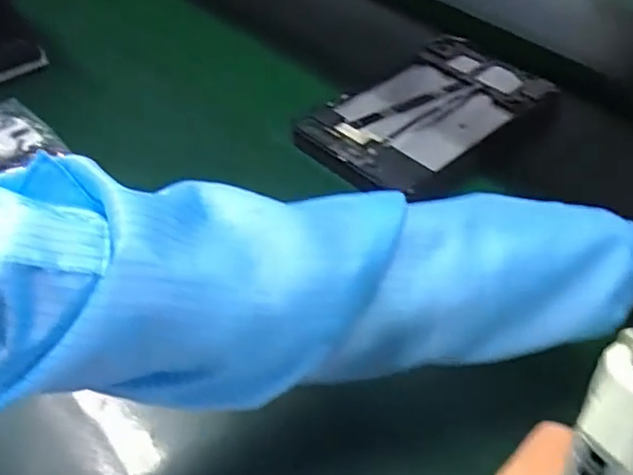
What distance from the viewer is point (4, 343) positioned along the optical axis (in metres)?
0.23

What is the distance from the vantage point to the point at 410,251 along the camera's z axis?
30.4 centimetres

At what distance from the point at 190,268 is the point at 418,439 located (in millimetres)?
228

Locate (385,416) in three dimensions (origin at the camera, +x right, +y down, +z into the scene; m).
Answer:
(0.045, 0.117, 0.415)

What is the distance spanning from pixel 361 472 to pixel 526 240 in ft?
0.60

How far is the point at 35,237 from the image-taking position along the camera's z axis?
0.24m

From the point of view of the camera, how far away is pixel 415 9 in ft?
2.76

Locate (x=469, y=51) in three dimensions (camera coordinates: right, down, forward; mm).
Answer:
(169, -205, 701)

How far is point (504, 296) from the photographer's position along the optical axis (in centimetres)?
31.8

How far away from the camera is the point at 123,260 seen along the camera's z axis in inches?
9.05

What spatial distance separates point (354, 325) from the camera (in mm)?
290

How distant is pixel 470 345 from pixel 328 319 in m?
0.09

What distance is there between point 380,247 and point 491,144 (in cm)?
33.8

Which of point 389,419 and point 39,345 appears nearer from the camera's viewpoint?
point 39,345

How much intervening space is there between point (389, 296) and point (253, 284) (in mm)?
73

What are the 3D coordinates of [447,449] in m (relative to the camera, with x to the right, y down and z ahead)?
(0.081, 0.132, 0.396)

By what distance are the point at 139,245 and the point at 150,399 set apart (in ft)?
0.33

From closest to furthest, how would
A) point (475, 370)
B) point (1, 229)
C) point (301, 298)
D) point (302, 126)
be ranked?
point (1, 229), point (301, 298), point (475, 370), point (302, 126)

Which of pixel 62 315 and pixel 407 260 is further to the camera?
pixel 407 260

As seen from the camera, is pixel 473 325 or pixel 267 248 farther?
pixel 473 325

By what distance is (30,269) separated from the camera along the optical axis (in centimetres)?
23.2

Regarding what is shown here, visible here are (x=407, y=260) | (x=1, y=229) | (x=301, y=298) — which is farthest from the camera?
(x=407, y=260)

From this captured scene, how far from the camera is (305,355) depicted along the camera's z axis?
27.9cm
